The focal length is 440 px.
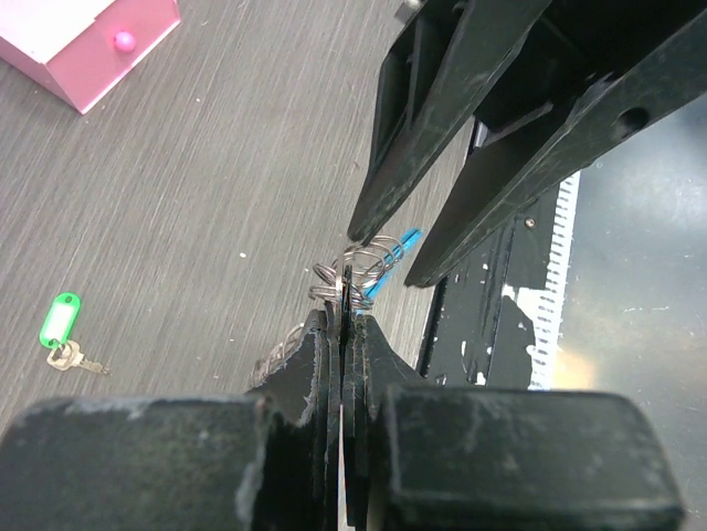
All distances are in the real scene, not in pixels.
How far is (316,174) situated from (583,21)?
13.26 inches

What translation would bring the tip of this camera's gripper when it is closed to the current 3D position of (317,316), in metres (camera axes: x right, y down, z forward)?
(-0.008, -0.003, -0.013)

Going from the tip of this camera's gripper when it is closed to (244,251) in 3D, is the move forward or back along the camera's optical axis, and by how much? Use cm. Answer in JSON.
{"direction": "forward", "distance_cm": 26.5}

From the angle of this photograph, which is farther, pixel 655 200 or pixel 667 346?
pixel 655 200

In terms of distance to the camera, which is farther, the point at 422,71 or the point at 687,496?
the point at 687,496

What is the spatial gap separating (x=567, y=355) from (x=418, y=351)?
6.20 inches

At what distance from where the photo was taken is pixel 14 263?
0.378 metres

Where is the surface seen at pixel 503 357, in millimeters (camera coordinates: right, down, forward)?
(147, 89, 427)

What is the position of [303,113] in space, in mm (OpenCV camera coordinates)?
(-54, -164, 459)

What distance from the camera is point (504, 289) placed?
17.52 inches

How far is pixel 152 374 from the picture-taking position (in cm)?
37.5

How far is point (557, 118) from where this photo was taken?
12.7cm

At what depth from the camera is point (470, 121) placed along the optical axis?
0.492 meters

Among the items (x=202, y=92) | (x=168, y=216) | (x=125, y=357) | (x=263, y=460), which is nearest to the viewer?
(x=263, y=460)

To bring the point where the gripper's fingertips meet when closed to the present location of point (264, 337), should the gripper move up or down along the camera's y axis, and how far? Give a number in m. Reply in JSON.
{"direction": "down", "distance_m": 0.046}

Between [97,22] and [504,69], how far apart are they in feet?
1.306

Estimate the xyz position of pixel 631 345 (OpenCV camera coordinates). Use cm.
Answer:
(29.2, 8.2, 45.4)

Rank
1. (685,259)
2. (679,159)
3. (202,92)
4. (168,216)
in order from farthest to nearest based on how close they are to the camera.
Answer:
(679,159) > (685,259) > (202,92) > (168,216)

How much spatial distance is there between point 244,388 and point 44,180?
0.881 feet

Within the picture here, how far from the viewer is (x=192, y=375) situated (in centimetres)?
38.0

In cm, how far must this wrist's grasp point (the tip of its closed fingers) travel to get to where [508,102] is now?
10.1

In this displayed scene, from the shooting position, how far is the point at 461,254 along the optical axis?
5.57 inches

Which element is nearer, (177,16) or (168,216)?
(168,216)

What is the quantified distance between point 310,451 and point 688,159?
649mm

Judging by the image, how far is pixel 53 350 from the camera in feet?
1.199

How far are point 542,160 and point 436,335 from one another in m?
0.313

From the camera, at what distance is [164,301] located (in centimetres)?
39.1
